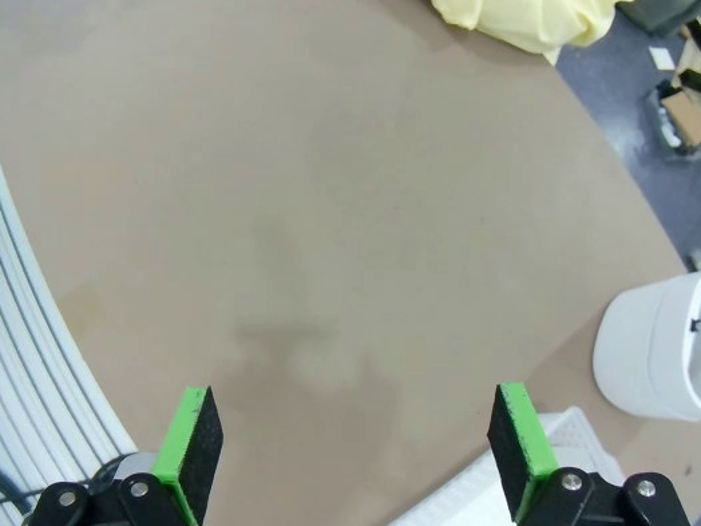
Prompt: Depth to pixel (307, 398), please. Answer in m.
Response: The camera is 0.409 m from pixel (307, 398).

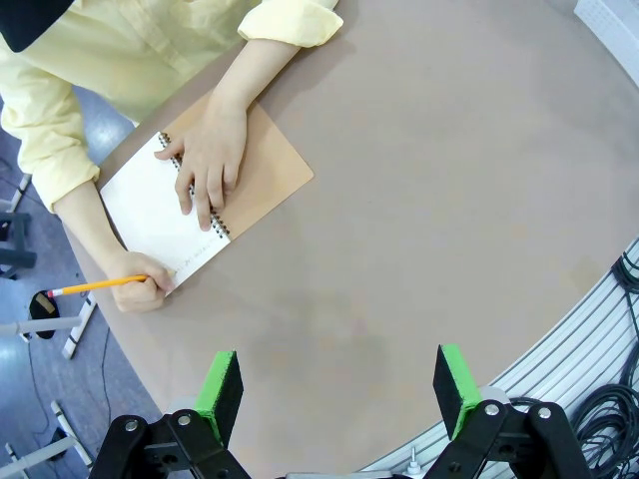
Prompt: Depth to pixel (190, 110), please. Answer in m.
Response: The camera is 0.485 m from pixel (190, 110).

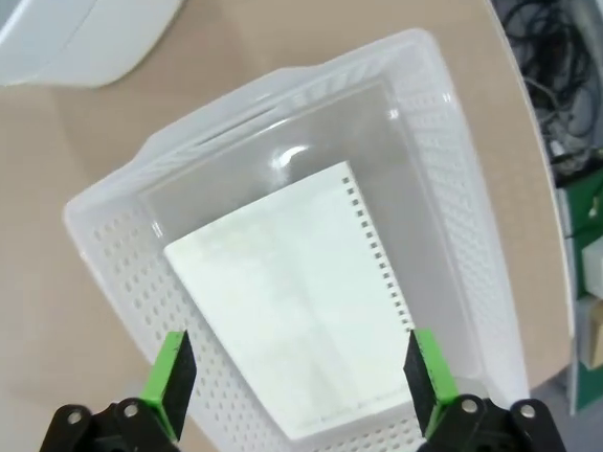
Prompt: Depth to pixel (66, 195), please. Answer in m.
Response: The camera is 0.257 m from pixel (66, 195).

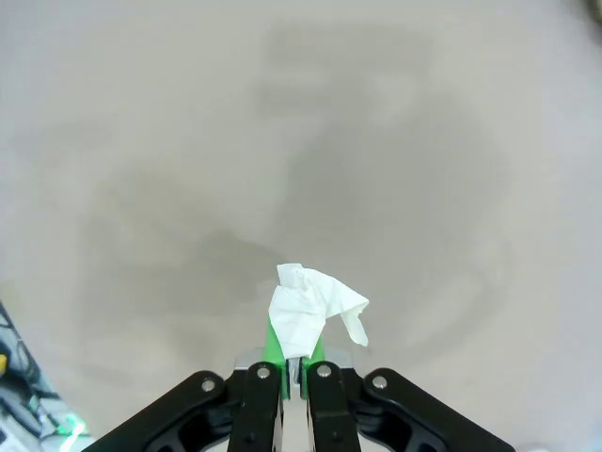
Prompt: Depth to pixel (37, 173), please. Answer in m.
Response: The camera is 0.179 m from pixel (37, 173).

